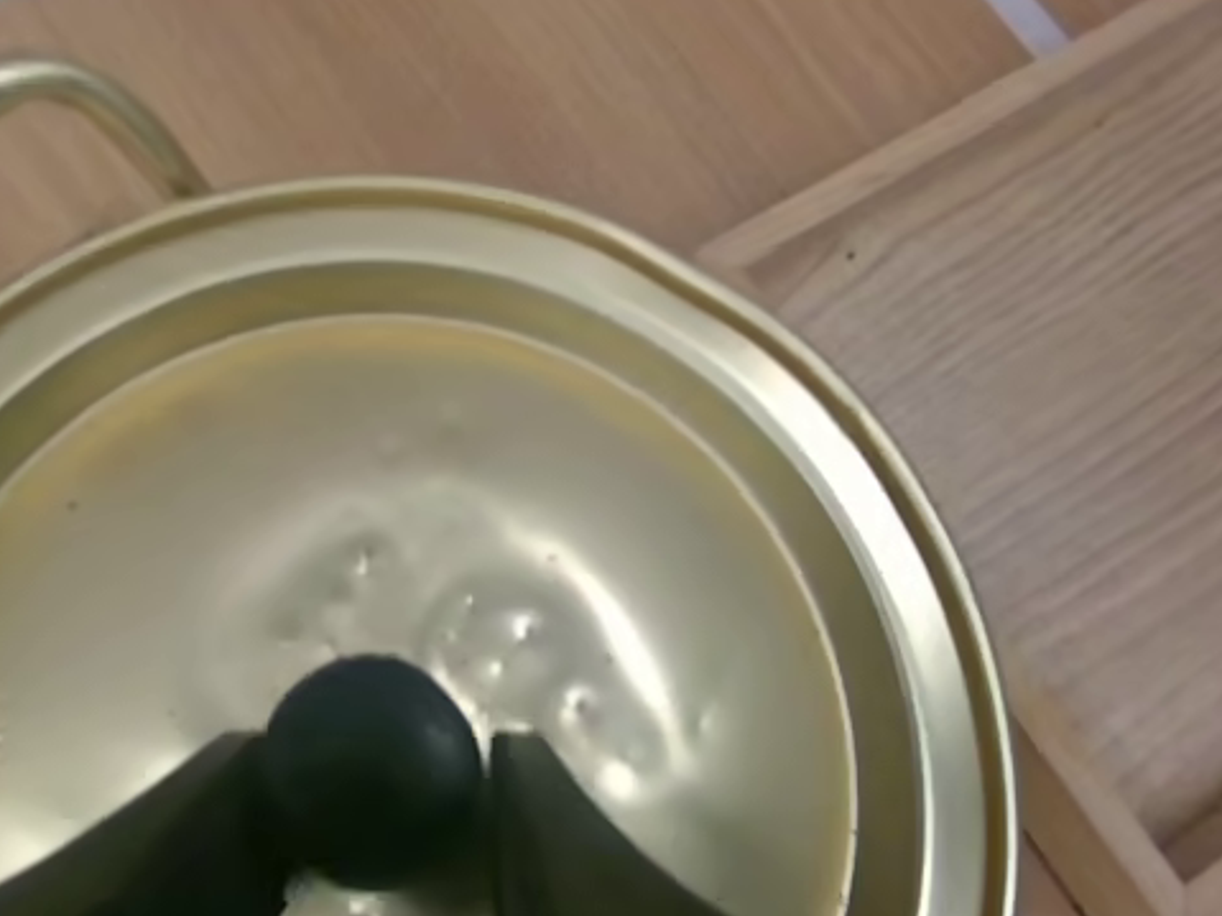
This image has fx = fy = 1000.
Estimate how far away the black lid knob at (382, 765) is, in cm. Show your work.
Actual span ≈ 2.5 cm
Edge pixels: (276, 813), (470, 727)
Apparent span = sqrt((470 - 276)^2 + (813 - 727)^2) = 212 px
Depth = focal length * actual span / apparent span = 1000 * 2.5 / 212 = 11.8 cm
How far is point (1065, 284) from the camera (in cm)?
22.7
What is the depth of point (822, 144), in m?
0.240
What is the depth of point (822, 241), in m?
0.220
